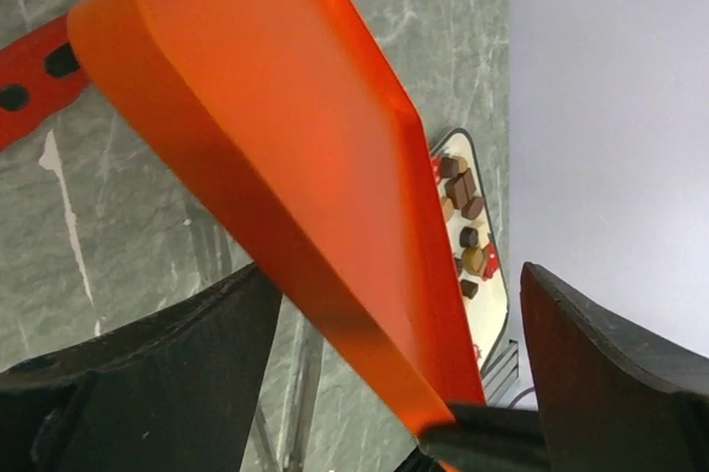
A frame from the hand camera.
Measured at the fingertips, my distance to the orange tray at [230, 55] is 90 mm.
